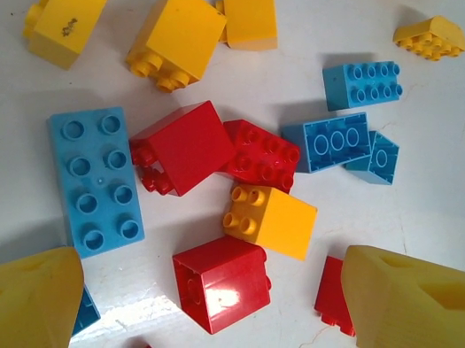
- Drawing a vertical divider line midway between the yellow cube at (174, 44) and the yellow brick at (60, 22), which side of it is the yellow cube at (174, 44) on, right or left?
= right
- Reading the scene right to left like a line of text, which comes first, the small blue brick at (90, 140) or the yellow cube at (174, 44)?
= the yellow cube
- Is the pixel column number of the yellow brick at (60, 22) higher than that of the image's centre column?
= no
